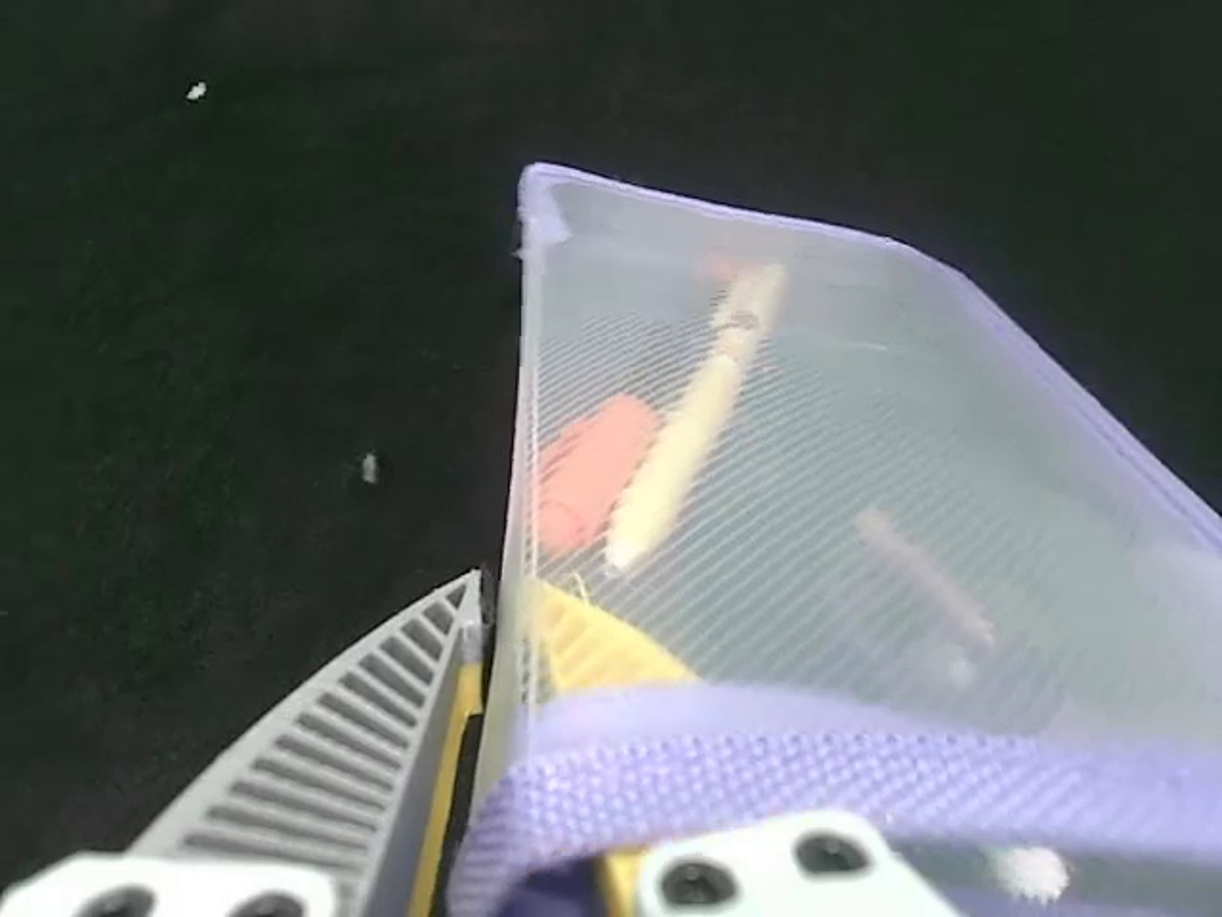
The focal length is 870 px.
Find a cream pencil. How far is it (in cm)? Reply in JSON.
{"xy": [688, 430], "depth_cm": 22.8}
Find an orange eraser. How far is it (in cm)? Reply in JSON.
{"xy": [581, 467], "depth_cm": 21.1}
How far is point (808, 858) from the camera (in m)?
0.07
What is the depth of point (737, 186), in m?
0.27
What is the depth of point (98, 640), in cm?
23.0
